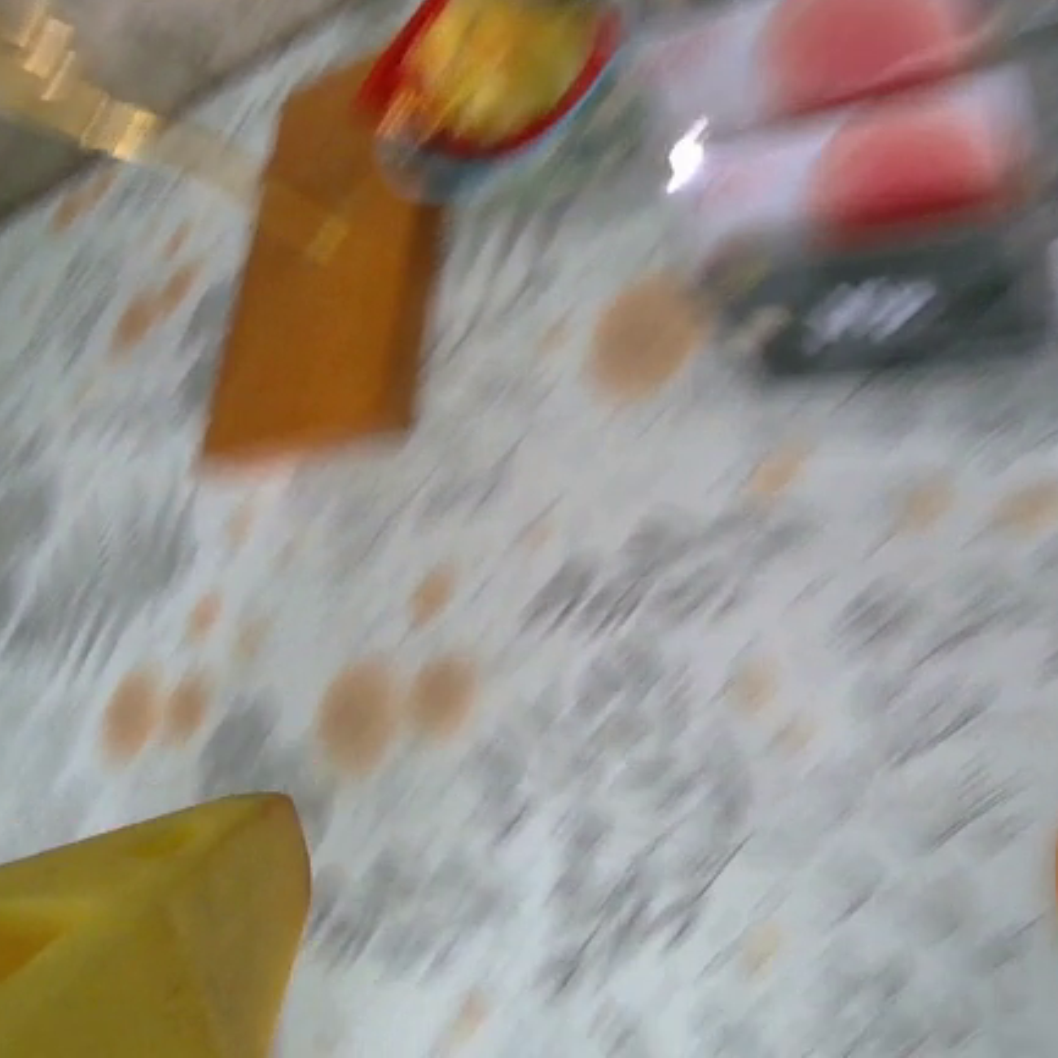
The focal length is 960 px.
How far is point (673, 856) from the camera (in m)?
0.264
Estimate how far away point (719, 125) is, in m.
0.247
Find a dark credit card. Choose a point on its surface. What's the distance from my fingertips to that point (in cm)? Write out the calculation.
Where the fingertips would meet: at (683, 834), depth: about 9.3 cm
Dark credit card: at (949, 299), depth: about 23.9 cm
Forward = object depth - fingertip depth = 23.9 - 9.3 = 14.6 cm
Right of the fingertips: about 6.8 cm
Down from the fingertips: about -7.9 cm
Straight-line distance = sqrt(forward^2 + right^2 + down^2) = sqrt(14.6^2 + 6.8^2 + (-7.9)^2) = 17.9 cm
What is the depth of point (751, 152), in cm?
24.0
